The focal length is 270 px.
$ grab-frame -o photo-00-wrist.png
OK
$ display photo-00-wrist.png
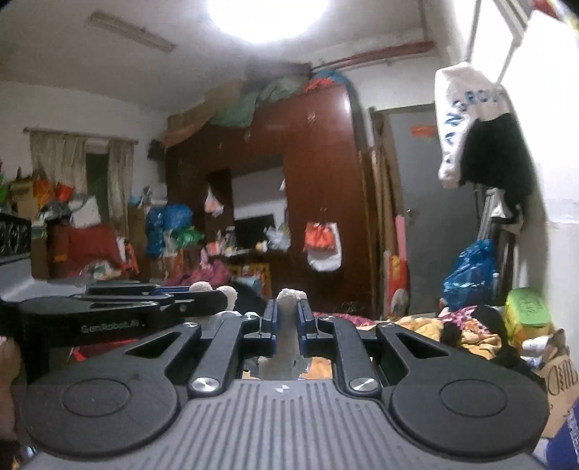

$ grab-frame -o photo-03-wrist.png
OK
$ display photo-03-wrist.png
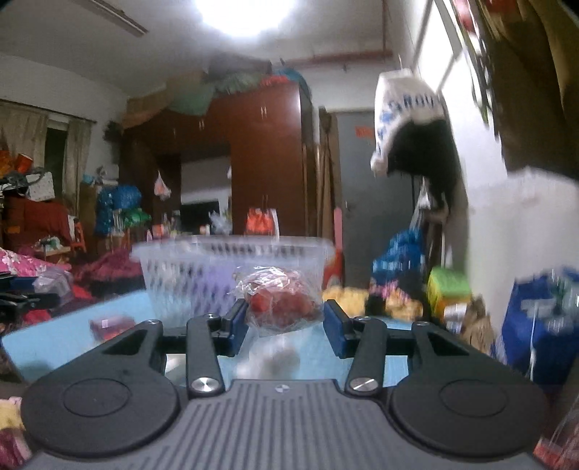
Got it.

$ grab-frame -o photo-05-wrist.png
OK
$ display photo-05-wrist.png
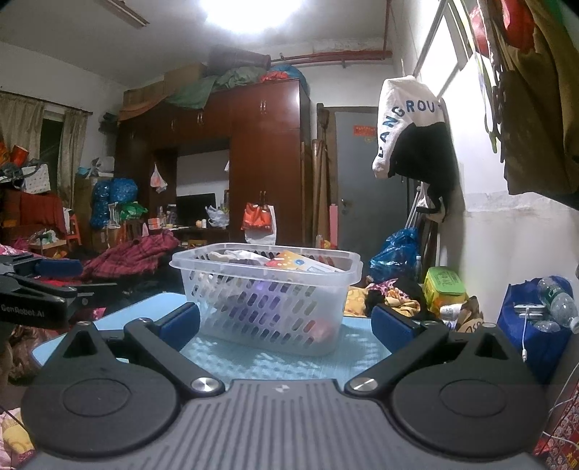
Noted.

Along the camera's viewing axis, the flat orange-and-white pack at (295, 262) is 43 cm out.
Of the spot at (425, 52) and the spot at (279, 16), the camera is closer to the spot at (425, 52).
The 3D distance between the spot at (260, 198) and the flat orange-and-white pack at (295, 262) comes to 228 cm.
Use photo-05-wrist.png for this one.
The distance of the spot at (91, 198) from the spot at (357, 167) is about 325 cm.
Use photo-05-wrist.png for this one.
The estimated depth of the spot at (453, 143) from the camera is 118 cm.
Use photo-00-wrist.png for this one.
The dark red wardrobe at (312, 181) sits 249 cm from the camera.
